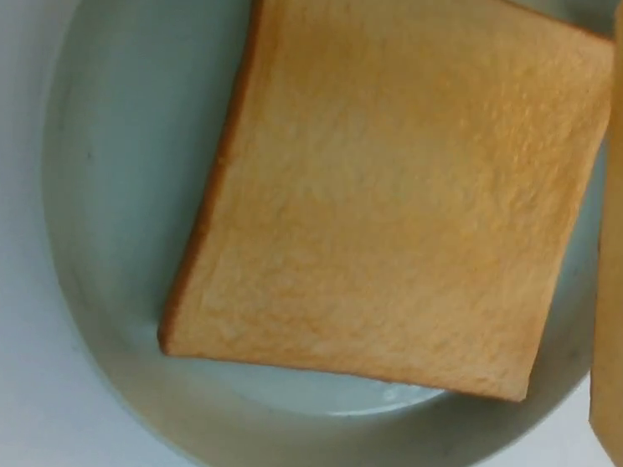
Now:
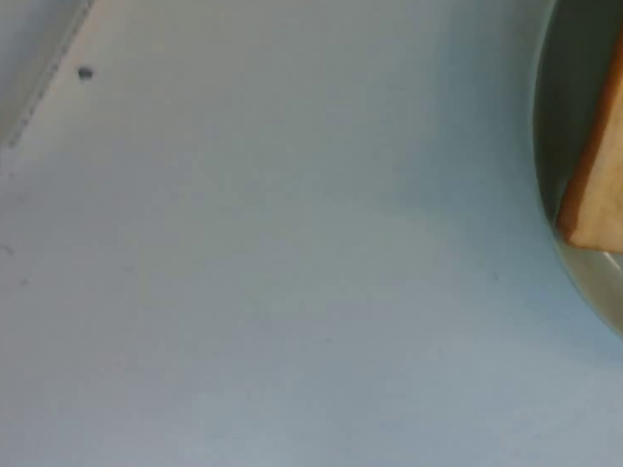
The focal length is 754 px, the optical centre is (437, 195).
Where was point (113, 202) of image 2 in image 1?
out of view
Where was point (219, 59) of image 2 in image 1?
out of view
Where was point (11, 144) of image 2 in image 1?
out of view
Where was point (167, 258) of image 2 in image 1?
out of view
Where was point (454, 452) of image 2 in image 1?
out of view
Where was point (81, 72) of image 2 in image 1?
out of view
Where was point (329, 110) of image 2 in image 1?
out of view
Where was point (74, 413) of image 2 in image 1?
out of view
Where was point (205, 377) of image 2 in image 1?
out of view
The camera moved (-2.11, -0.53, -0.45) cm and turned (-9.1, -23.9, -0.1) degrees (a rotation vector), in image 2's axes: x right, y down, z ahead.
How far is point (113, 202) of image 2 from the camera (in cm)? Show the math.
In image 1: out of view, so can't triangulate
Estimated depth ≈ 23.4 cm
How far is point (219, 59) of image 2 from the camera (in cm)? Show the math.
In image 1: out of view, so can't triangulate
Estimated depth ≈ 22.3 cm
